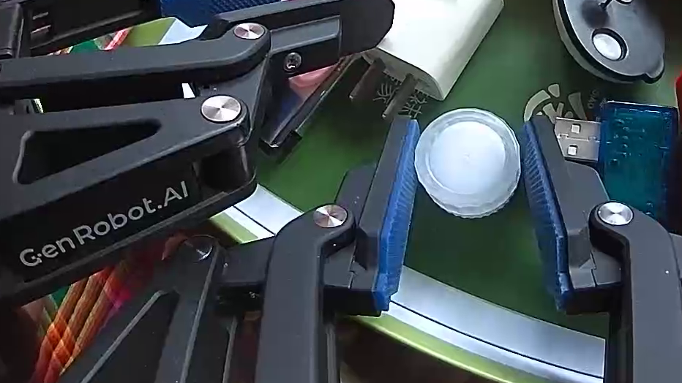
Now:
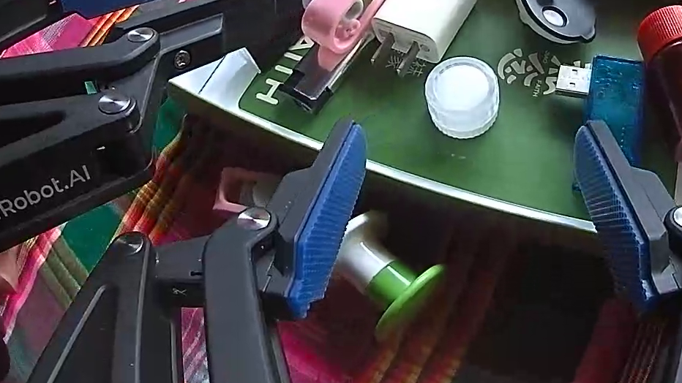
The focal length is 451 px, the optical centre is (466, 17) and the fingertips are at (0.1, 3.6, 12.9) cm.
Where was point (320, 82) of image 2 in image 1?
[283, 123]
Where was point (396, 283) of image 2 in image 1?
out of view
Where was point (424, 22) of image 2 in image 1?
[423, 45]
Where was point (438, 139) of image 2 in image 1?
[434, 213]
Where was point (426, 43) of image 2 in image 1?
[423, 78]
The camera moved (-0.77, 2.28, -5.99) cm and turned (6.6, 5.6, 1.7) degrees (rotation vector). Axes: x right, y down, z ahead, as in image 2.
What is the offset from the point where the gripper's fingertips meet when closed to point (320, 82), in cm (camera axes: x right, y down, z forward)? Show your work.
Same point in image 1: (283, 123)
Lens distortion: large, but it has little effect on this depth
Corrected for the turn = (283, 123) rotated by (-6.6, -5.6, -1.7) degrees = (226, 193)
Disparity in y = 193 − 82 = 111 px
Pixels from centre = 193 − 17 = 176 px
Depth = (focal length × move down − pixels from centre × move ahead) ÷ disparity = (451 × 2.28 − 176 × (-5.99)) ÷ 111 = (1028.28 − (-1054.24)) ÷ 111 = 2082.52 ÷ 111 = 18.8 cm
Right of the camera ≈ -6.3 cm
Down from the camera ≈ 2.8 cm
Offset = (right, down, depth) − fingertips = (-6.3, 2.8, 18.8) − (0.1, 3.6, 12.9) = (-6.4, -0.8, 5.9) cm
If I closed now, would that point be between the fingertips? no
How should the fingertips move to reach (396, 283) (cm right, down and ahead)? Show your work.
Same point in image 1: out of view, so can't triangulate
Estimated depth ≈ 11.5 cm
Right of the camera ≈ -2.0 cm
Down from the camera ≈ 7.8 cm
Offset = (right, down, depth) − fingertips = (-2.0, 7.8, 11.5) − (0.1, 3.6, 12.9) = (-2.1, 4.2, -1.4) cm
If I closed now, would that point be between the fingertips? no
